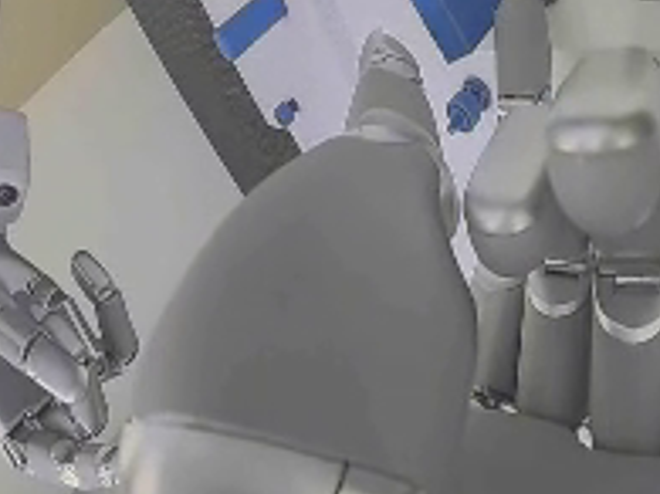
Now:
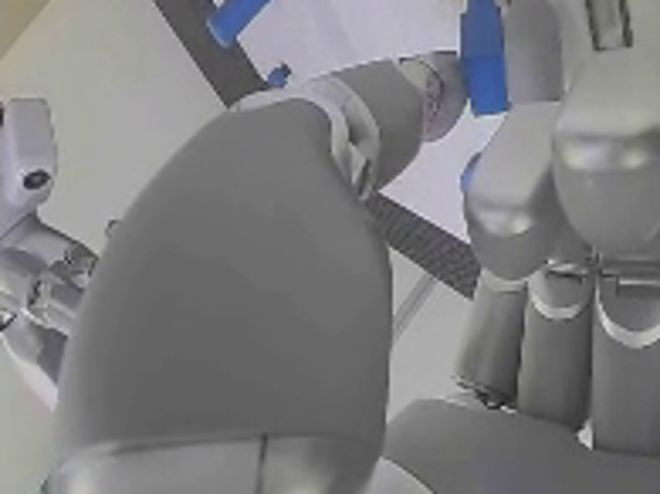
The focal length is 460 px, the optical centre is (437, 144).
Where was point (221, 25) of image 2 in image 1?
[229, 35]
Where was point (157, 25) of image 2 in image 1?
[165, 102]
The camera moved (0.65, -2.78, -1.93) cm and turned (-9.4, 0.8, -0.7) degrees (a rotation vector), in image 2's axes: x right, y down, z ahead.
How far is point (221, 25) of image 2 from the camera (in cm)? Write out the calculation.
Match in image 1: (229, 35)
Lens distortion: too large to triangulate
Depth ~ 21.2 cm
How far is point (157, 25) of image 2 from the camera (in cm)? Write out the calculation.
Match in image 1: (165, 102)
Lens distortion: too large to triangulate
Depth ~ 132.6 cm
